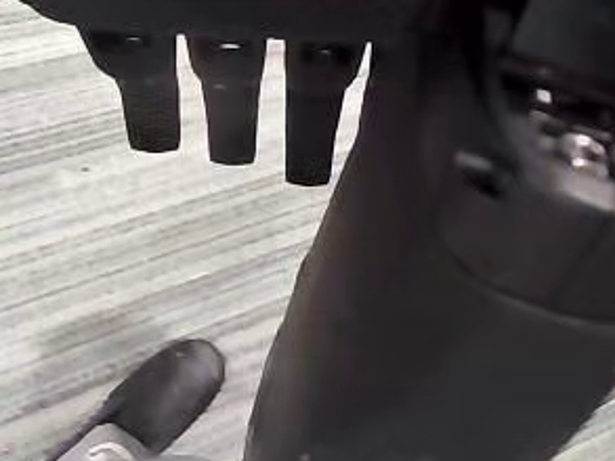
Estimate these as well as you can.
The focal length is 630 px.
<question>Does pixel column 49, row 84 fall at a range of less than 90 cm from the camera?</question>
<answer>Yes.</answer>
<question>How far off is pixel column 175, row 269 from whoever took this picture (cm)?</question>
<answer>~63.7 cm.</answer>
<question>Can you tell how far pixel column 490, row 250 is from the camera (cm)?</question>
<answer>~6.5 cm.</answer>
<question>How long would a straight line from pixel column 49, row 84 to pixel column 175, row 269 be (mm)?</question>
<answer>~231 mm.</answer>
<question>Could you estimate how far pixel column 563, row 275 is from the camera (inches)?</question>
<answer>~2.5 in.</answer>
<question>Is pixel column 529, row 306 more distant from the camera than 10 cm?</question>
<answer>No.</answer>
